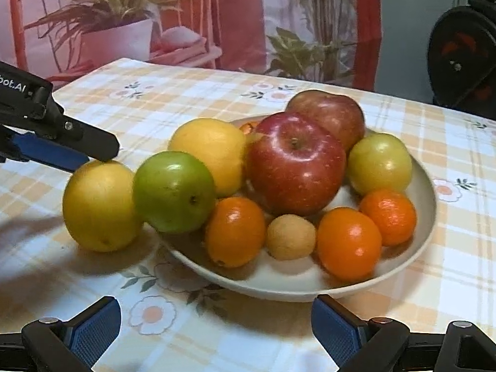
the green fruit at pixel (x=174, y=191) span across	4.5 cm.
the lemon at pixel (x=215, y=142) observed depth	23.8 cm.
